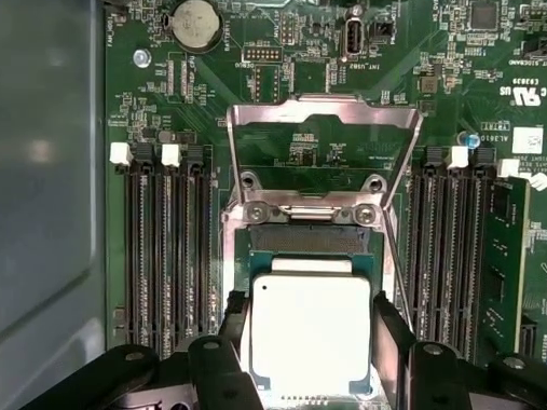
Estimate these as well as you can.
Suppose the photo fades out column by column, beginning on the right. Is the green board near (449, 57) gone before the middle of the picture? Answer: Yes.
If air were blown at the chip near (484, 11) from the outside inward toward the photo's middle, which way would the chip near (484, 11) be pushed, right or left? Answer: Left.
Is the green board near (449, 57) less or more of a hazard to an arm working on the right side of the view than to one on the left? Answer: More.
